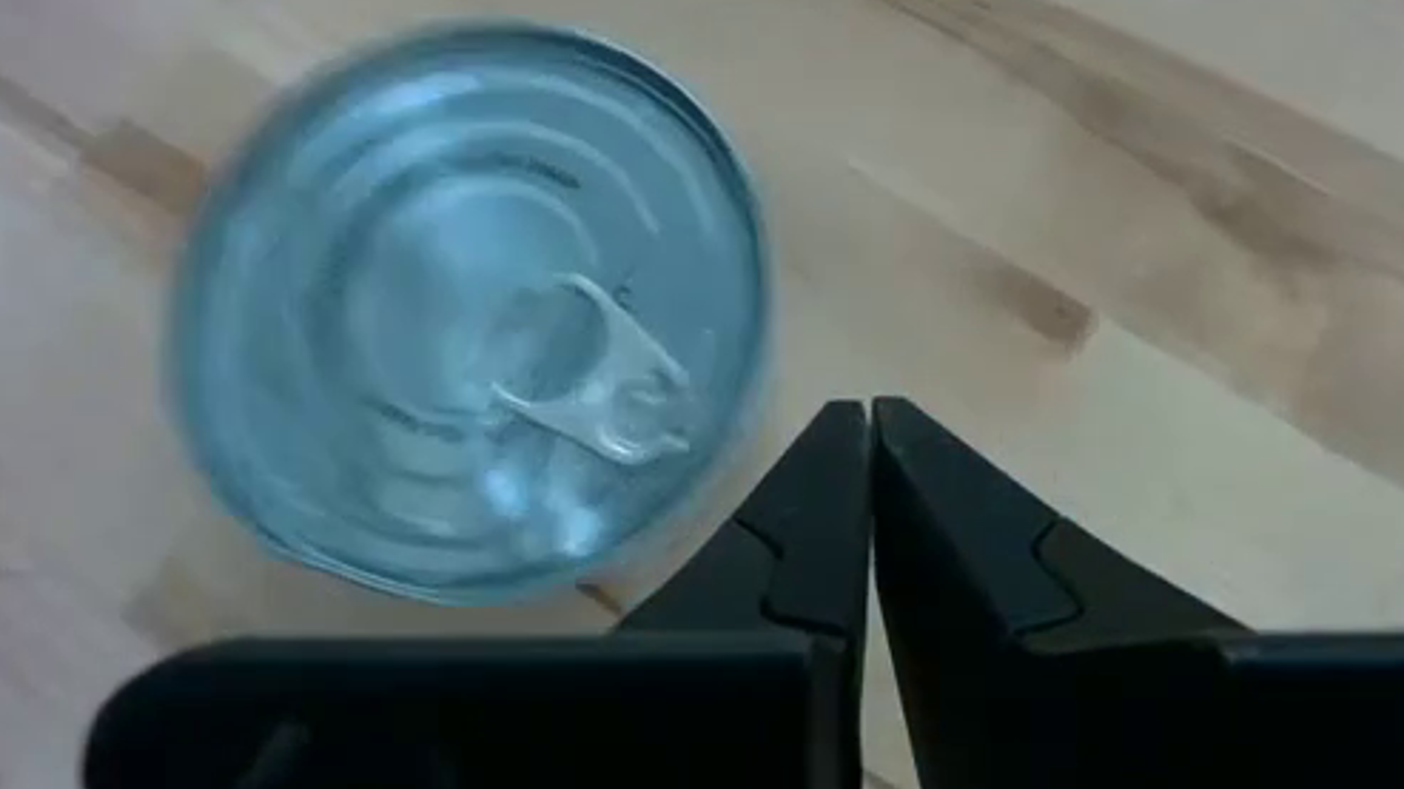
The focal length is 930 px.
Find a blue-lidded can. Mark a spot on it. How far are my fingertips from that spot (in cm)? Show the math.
Where the fingertips would meet: pixel (888, 449), depth ≈ 10.9 cm
Blue-lidded can: pixel (471, 317), depth ≈ 13.7 cm
Ahead = object depth - fingertip depth = 13.7 - 10.9 = 2.8 cm
Right of the fingertips ≈ -5.9 cm
Down from the fingertips ≈ -1.5 cm
Straight-line distance = sqrt(ahead^2 + right^2 + down^2) = sqrt(2.8^2 + (-5.9)^2 + (-1.5)^2) = 6.7 cm
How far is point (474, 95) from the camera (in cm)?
13.9
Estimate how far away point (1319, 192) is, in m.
0.173
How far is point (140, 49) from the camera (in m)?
0.179
